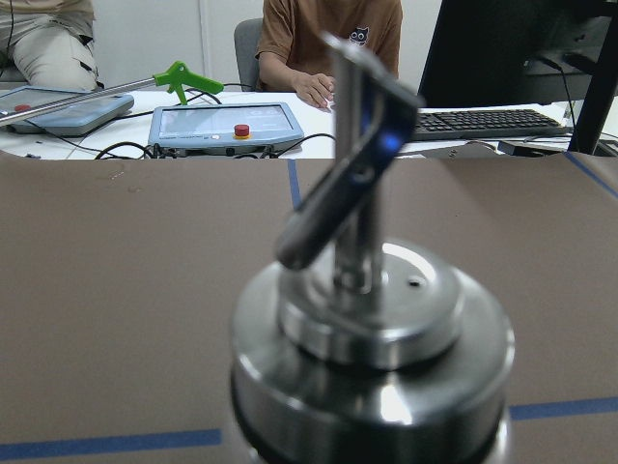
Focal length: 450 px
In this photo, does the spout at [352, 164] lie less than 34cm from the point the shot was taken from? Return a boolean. True
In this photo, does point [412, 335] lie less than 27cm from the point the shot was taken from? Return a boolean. True
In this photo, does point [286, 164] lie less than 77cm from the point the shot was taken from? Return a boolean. True
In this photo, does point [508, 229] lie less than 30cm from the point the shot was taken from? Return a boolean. False
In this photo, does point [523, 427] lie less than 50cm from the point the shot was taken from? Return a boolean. True
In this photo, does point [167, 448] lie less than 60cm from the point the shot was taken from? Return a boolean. True
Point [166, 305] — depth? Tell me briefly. Judging by eye, point [166, 305] is 35cm from the camera.
